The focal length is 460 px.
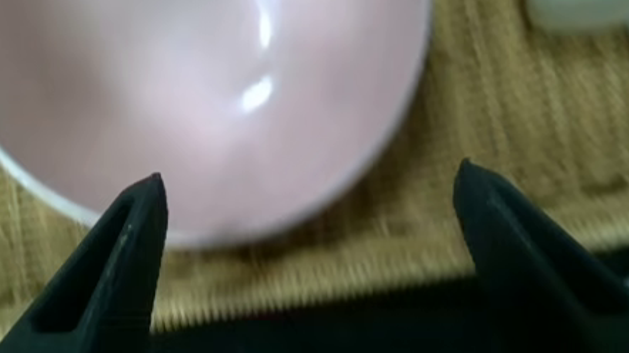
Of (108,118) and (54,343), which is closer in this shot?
(54,343)

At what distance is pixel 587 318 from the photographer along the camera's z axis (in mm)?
81

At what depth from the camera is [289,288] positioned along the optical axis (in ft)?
0.524

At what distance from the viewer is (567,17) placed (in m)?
0.197

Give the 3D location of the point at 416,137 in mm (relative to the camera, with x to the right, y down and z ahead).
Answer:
(47, -18, 222)

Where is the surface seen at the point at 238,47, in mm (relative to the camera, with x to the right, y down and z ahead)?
(-37, -62, 222)

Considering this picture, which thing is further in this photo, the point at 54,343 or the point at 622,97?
the point at 622,97

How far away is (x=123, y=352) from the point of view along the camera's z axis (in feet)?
0.286

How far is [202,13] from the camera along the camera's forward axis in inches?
8.70

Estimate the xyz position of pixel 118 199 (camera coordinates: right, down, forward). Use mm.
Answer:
(-49, 6, 112)

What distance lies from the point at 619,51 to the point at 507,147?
6.8 cm

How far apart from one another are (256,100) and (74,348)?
0.527 feet

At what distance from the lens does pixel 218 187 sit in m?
0.202

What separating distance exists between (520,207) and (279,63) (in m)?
0.143

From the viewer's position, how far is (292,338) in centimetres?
21.7

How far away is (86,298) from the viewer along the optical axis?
0.290 feet

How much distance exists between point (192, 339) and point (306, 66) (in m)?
0.140

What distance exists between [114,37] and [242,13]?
0.206 ft

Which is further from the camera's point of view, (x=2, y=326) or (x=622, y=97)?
(x=622, y=97)

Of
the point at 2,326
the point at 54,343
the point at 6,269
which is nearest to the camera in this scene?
the point at 54,343

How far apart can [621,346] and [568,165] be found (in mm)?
168

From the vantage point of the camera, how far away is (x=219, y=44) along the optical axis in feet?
0.726

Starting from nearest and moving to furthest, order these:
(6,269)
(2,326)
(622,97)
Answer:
1. (2,326)
2. (6,269)
3. (622,97)
